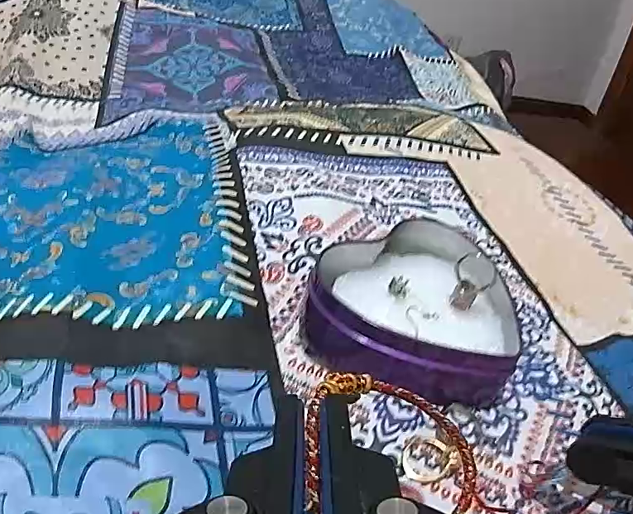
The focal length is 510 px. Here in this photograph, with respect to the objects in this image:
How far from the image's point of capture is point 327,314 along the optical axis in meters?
0.213

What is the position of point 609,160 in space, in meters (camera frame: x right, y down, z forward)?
(1.289, -0.438, 1.955)

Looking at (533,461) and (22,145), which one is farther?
(22,145)

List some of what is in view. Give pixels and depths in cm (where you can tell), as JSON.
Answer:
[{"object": "patchwork bedspread", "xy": [83, 245], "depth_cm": 26.0}, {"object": "purple heart-shaped tin", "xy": [401, 350], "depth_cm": 20.2}, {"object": "ring", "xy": [467, 282]}, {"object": "red braided bracelet", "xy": [397, 404]}]

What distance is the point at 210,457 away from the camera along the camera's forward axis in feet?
0.610

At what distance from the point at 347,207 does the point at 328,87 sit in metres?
0.359

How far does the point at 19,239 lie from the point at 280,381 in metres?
0.171

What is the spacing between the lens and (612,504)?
0.173 meters

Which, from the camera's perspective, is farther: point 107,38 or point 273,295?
point 107,38

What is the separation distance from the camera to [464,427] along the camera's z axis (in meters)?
0.210

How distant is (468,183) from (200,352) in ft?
0.847

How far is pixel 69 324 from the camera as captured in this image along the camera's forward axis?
0.699ft

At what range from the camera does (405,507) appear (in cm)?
7.7

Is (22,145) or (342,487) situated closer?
(342,487)

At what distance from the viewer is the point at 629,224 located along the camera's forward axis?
0.406m

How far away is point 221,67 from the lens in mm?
577

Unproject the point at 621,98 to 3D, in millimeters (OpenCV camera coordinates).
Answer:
(1333, -715, 1874)

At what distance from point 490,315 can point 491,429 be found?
0.054 meters
